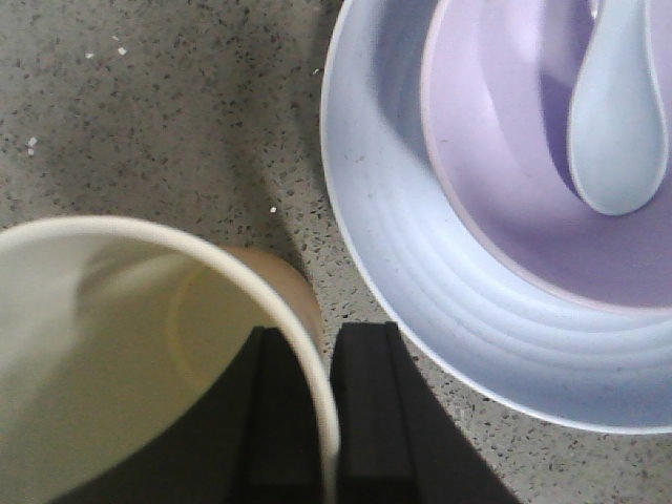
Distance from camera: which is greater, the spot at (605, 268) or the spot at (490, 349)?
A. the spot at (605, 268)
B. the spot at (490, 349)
B
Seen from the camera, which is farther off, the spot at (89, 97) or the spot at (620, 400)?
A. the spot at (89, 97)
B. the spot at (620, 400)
A
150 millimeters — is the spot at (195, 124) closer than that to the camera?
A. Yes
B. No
B
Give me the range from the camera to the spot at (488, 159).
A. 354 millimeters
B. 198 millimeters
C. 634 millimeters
B
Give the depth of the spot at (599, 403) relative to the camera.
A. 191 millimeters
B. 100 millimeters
A
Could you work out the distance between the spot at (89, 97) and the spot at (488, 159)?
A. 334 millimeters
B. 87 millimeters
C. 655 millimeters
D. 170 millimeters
D
